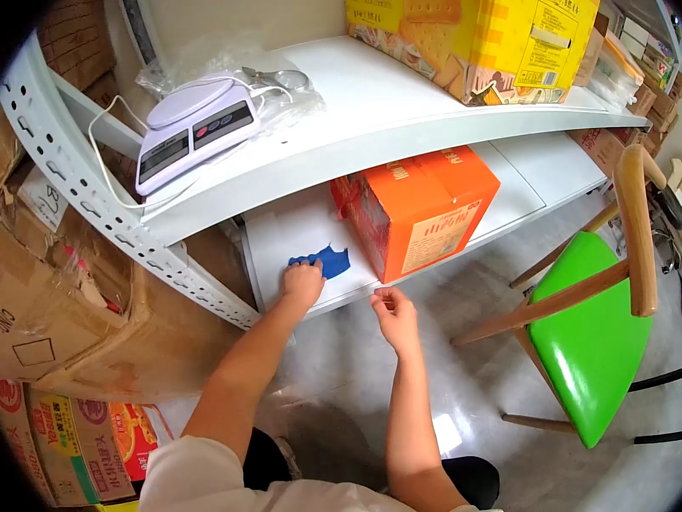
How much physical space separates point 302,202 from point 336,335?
0.423 meters

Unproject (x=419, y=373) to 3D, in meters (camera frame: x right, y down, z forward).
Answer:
(0.119, 0.182, 0.364)

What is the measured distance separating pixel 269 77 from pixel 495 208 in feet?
2.357

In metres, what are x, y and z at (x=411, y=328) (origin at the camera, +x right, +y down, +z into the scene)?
(0.111, 0.117, 0.397)

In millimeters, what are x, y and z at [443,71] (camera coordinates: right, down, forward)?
(126, -238, 256)

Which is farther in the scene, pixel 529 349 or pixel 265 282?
pixel 265 282

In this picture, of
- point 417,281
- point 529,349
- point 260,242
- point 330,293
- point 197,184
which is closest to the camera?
point 197,184

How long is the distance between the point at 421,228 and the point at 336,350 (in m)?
0.527

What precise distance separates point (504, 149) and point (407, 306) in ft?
2.518

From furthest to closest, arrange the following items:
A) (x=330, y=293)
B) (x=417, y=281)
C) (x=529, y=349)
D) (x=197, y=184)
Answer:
(x=417, y=281) > (x=330, y=293) > (x=529, y=349) > (x=197, y=184)

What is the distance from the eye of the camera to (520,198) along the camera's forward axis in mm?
707

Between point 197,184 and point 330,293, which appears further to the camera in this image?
point 330,293

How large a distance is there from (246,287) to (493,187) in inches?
27.45

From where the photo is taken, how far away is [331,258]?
64.3cm

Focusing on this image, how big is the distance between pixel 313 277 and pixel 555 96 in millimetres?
579

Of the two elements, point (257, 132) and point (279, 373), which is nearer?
point (257, 132)

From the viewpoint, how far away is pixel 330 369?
0.768m

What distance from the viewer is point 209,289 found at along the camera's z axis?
1.192 ft

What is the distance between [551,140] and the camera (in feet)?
2.540

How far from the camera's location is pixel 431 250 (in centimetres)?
52.5

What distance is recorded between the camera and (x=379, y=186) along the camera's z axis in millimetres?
404

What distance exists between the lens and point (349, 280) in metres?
0.606

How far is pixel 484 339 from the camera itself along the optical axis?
2.385 ft
